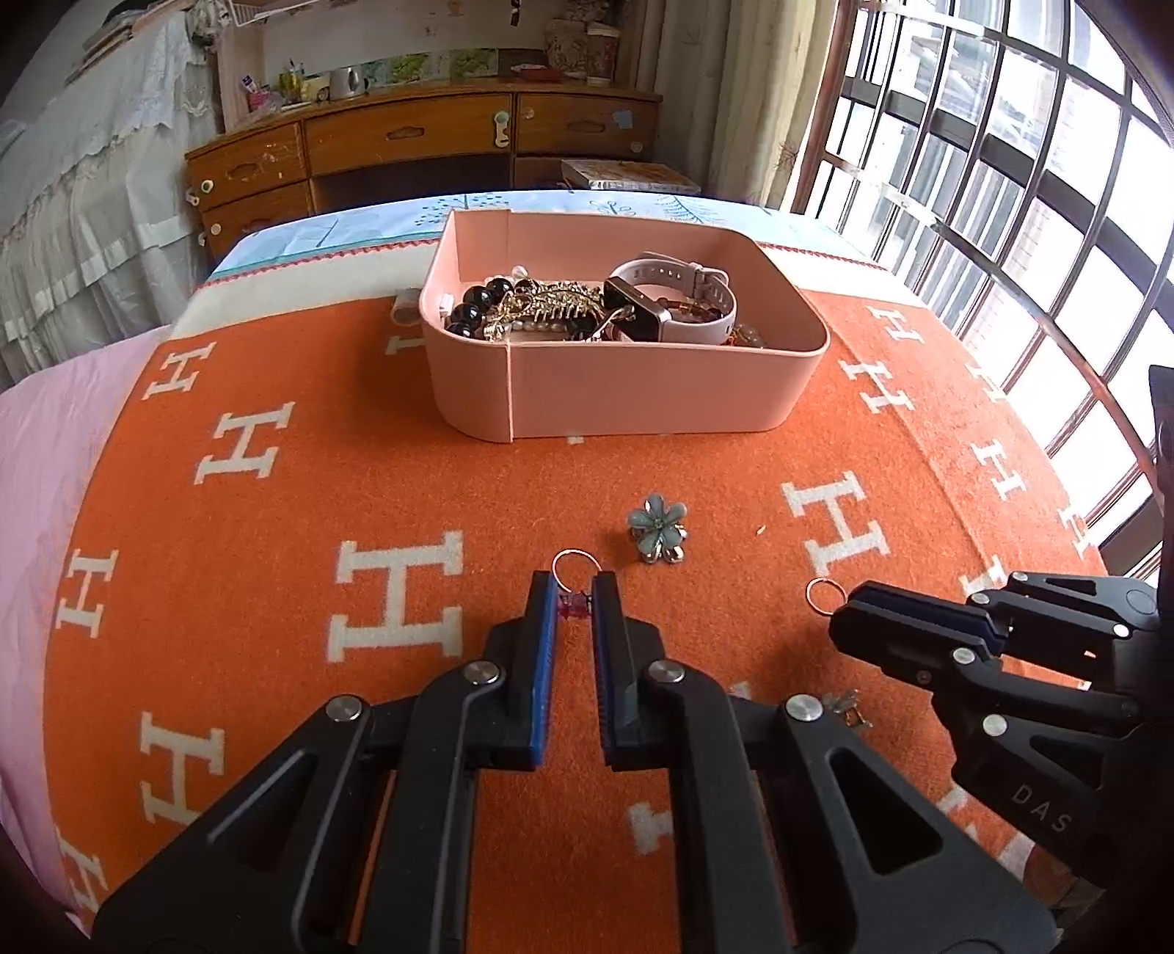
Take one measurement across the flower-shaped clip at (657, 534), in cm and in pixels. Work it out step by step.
Real size ≈ 2.3 cm
Opposite edges: (657, 494), (657, 561)
Apparent size = 561 - 494 = 67 px
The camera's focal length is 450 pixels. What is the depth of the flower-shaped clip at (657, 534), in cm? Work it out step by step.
Depth = focal length × real size / apparent size = 450 × 2.3 / 67 = 15.4 cm
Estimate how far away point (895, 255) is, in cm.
59.7
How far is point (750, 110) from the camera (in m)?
0.539
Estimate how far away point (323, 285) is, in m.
0.254
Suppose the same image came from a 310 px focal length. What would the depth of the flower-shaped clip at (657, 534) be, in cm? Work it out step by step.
Depth = focal length × real size / apparent size = 310 × 2.3 / 67 = 10.6 cm
